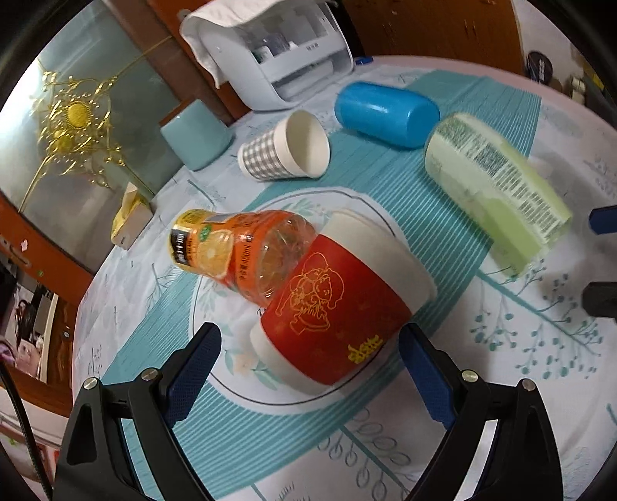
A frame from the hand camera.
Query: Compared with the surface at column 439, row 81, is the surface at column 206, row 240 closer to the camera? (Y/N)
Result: Y
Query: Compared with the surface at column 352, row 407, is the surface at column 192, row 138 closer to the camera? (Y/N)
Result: N
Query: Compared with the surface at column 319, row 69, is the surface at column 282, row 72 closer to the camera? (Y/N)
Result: Y
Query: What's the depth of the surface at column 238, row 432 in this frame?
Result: The distance from the camera to the surface at column 238, row 432 is 13.0 cm.
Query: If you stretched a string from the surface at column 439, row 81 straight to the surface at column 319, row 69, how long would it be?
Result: The surface at column 439, row 81 and the surface at column 319, row 69 sit about 24.6 cm from each other.
